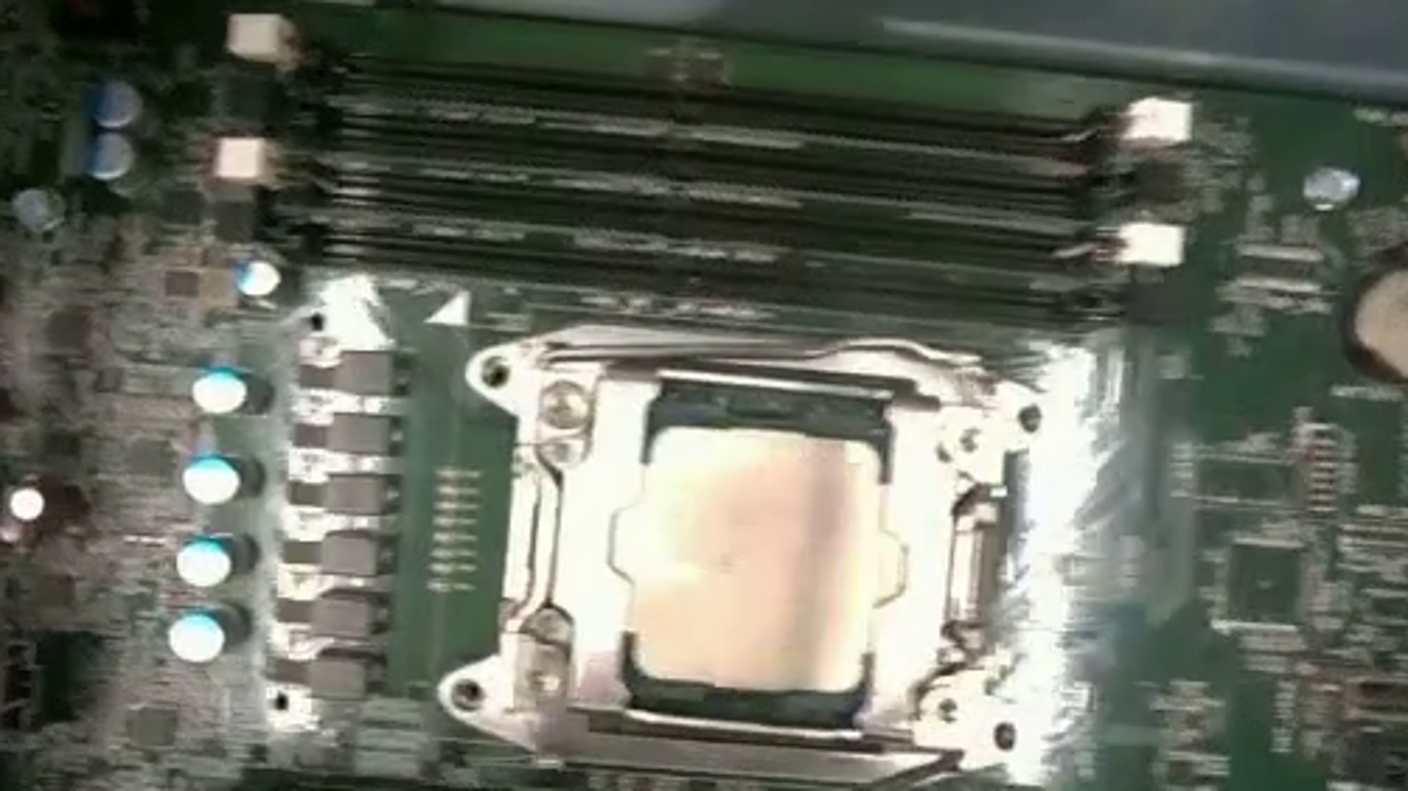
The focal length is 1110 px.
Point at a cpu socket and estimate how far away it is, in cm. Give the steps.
Pixel: (761, 523)
Opposite edges: (509, 544), (999, 566)
Size in pixels = √((999 − 509)² + (566 − 544)²) = 490 px
Actual size ≈ 8.6 cm
Distance = focal length × actual size / size in pixels = 1110 × 8.6 / 490 = 19.5 cm
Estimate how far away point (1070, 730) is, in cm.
19.9
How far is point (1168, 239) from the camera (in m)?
0.182
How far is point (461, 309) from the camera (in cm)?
19.6
